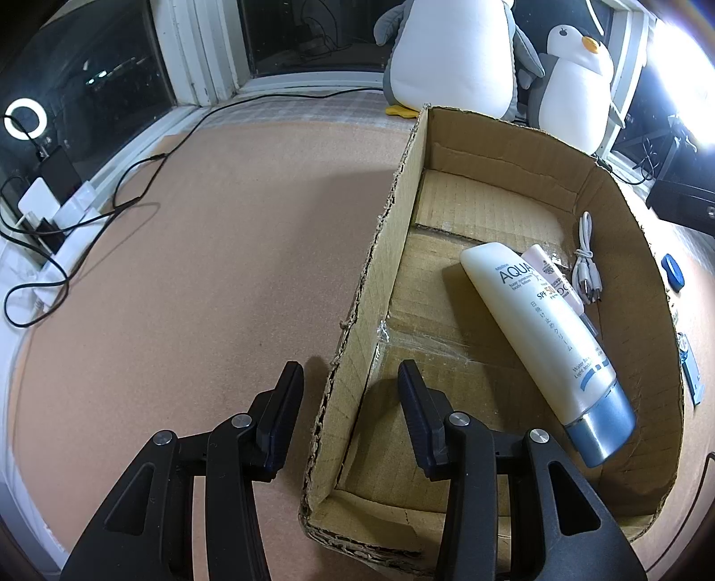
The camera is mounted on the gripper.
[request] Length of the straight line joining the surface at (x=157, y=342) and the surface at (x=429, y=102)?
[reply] 0.356 m
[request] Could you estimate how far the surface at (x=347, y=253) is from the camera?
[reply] 0.172 m
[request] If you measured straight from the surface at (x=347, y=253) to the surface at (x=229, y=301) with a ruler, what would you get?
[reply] 0.080 m
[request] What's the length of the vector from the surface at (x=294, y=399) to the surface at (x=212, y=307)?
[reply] 0.094 m
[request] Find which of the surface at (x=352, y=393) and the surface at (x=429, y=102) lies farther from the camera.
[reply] the surface at (x=429, y=102)
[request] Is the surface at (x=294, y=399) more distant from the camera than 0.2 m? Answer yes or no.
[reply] no
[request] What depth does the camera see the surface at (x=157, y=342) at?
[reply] 0.144 m
